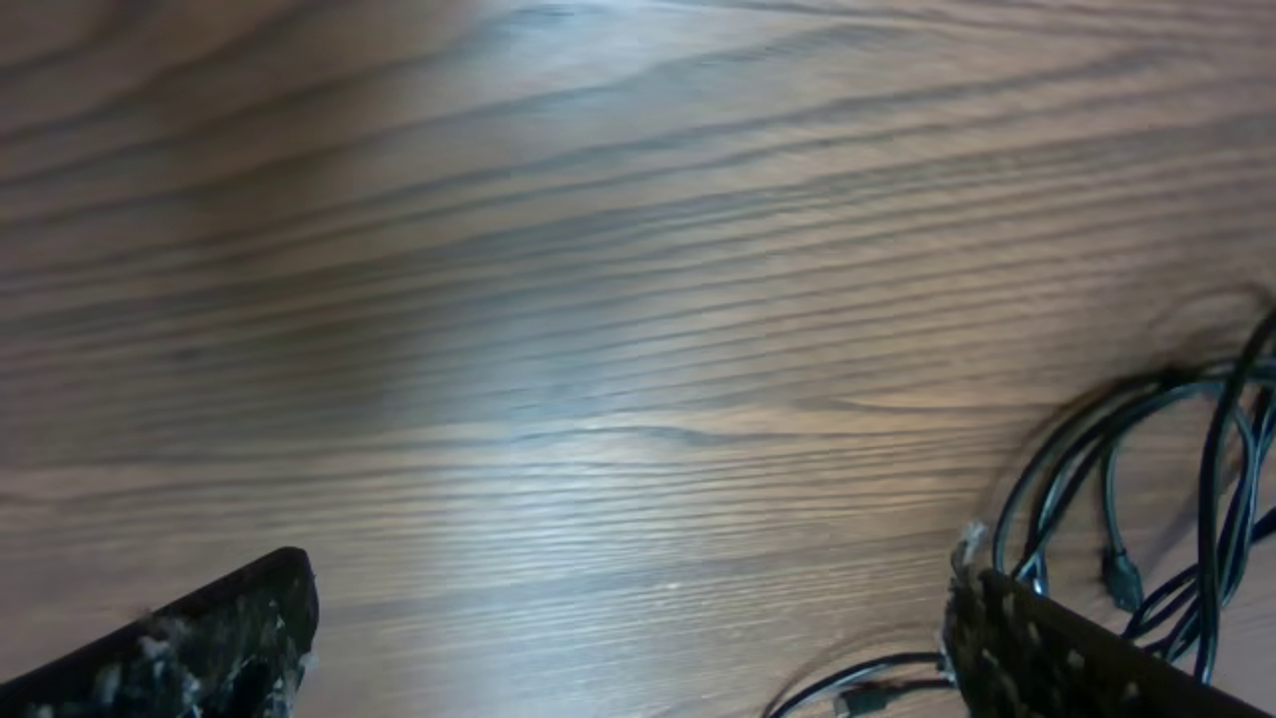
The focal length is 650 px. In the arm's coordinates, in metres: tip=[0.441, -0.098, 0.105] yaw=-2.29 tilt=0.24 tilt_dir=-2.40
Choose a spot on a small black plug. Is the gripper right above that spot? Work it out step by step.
Small black plug: at (1123, 581)
Where the gripper would land: (550, 303)
Error right in the image ≈ 0.284 m
Error up in the image ≈ -0.179 m
Image right, in the arm's axes = (cos(yaw), sin(yaw)) = (cos(-2.29), sin(-2.29)) = (-0.659, -0.752)
Image up, in the arm's axes = (-sin(yaw), cos(yaw)) = (0.752, -0.659)
Move = error right × image right + error up × image up = 0.284 × (-0.659, -0.752) + (-0.179) × (0.752, -0.659) = (-0.322, -0.096) m
New position = tip + move = (0.441, -0.098) + (-0.322, -0.096) = (0.119, -0.194) m
Distance to move = √((-0.322)² + (-0.096)²) = 0.336 m
Lined up (within 0.02 m)? 0.336 ≥ 0.02, so no
